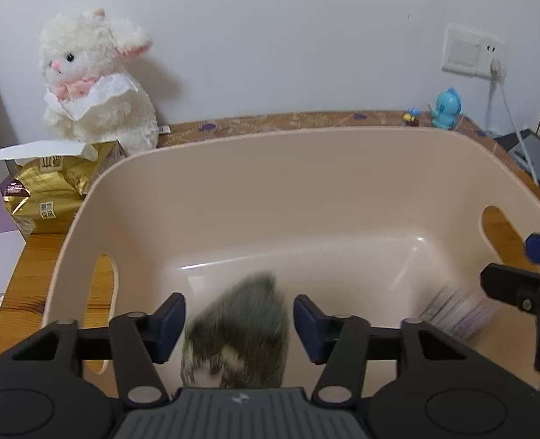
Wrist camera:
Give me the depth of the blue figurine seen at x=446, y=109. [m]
0.457m.
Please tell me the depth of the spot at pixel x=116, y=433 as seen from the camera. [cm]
4.5cm.
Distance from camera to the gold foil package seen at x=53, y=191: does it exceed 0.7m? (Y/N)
N.
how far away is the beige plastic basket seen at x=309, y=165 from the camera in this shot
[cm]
24.0cm.
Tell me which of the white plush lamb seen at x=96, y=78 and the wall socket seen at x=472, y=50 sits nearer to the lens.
The white plush lamb.
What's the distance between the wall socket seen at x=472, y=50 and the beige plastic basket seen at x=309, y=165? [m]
0.493m.
